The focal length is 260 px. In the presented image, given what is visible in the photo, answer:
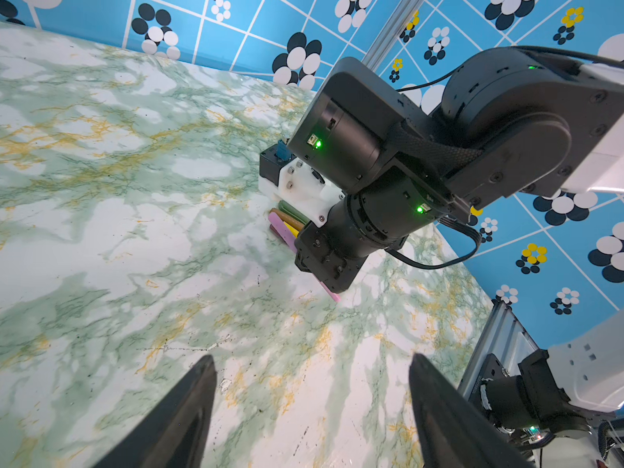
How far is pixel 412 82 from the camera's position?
724 mm

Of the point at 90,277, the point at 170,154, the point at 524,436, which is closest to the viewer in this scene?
the point at 90,277

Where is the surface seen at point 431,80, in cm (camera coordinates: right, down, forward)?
(32.5, -39.0, 69.0)

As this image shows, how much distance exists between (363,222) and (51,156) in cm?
33.6

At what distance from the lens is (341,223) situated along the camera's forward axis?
23.5 cm

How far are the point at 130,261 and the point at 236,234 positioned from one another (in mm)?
122

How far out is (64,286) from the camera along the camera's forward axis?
23.3cm

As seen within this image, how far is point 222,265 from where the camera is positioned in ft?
1.06

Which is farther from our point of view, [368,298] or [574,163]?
[368,298]

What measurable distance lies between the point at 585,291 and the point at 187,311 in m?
0.79

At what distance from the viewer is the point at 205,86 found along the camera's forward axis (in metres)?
0.48

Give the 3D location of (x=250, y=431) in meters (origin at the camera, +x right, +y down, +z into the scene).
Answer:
(-0.058, 0.171, 0.257)

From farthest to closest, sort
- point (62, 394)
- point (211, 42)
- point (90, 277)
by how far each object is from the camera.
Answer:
point (211, 42), point (90, 277), point (62, 394)

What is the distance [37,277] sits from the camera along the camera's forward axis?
0.742 feet

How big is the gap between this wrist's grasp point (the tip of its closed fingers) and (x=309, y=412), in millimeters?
239

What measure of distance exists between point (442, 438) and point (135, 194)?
0.35 metres

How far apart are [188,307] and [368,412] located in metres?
0.24

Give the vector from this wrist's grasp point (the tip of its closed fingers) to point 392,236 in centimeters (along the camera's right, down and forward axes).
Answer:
(6.3, -4.4, 10.5)

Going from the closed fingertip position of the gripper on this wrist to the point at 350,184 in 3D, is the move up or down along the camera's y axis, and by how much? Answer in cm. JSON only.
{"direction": "up", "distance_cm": 7.7}

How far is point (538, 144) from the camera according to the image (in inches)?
4.93

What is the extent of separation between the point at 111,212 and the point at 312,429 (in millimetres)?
305

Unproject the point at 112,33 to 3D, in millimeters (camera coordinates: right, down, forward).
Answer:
(-335, -312, 416)

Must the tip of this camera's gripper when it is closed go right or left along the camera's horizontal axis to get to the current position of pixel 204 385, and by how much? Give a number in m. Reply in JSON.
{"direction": "left", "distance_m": 0.034}

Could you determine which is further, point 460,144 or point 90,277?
point 90,277

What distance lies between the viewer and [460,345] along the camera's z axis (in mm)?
497

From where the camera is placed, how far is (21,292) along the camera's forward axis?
0.22m

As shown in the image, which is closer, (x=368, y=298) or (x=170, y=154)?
(x=170, y=154)
